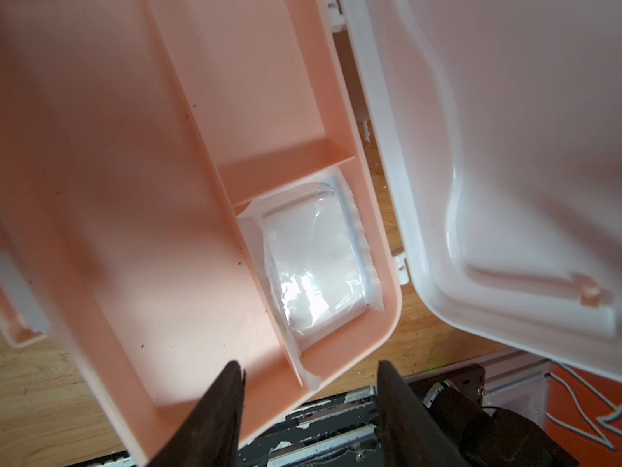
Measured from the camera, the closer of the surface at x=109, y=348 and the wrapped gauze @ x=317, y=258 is the surface at x=109, y=348.
